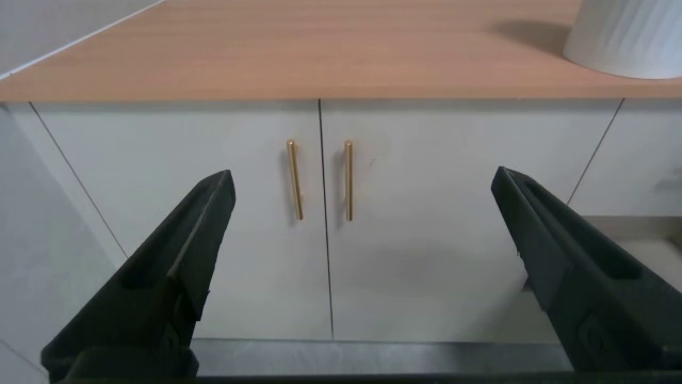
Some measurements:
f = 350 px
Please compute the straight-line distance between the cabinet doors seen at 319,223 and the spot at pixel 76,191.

About 39.2 centimeters, straight-line.

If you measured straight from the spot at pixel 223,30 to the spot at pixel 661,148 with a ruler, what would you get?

74.1 centimeters

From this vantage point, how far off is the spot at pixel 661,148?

Depth: 50.5 centimeters.

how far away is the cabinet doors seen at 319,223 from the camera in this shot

It's 60.2 centimeters away.

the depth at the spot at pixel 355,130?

Roughly 47.8 centimeters from the viewpoint.

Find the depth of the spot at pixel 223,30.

Maybe 64.4 centimeters.

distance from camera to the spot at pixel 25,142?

48.3 centimeters from the camera.

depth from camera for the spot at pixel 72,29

Approximately 60.4 centimeters.

